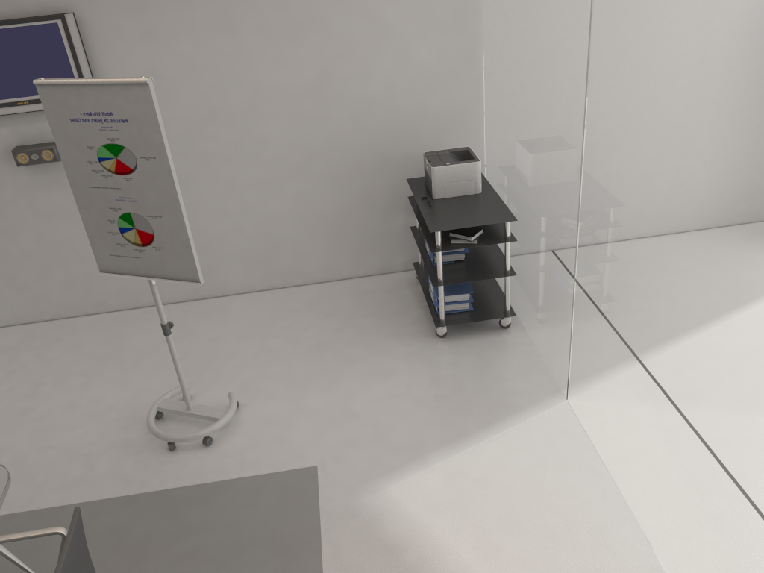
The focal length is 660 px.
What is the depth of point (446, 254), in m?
4.721
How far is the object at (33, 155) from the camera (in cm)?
466.2
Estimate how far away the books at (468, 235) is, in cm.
435.5
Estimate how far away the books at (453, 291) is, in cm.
475.2
